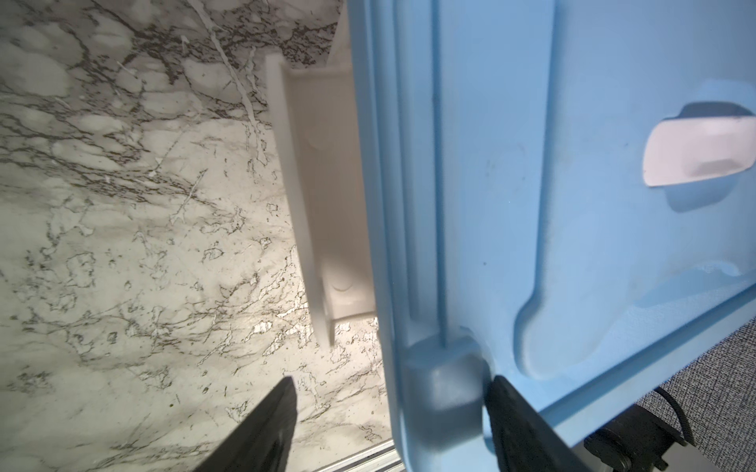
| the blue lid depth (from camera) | 9.5 centimeters |
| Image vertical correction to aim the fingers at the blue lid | Up |
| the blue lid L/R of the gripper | Right |
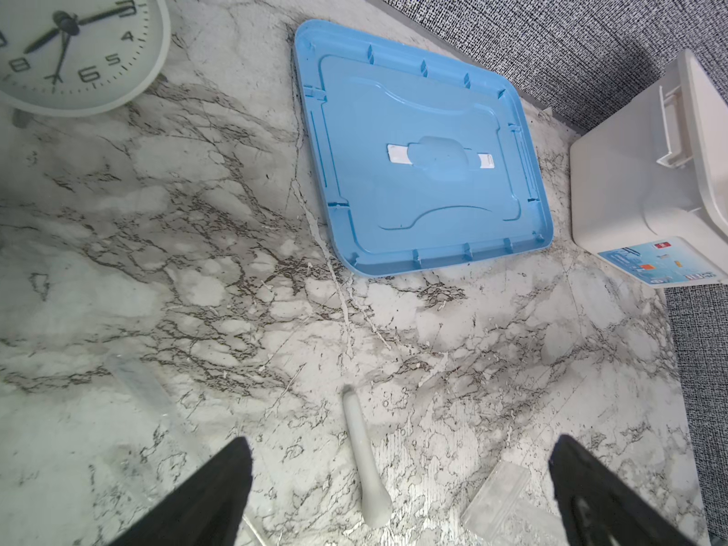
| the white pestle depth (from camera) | 24.1 centimeters |
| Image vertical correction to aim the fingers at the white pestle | Down |
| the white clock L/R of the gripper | Left |
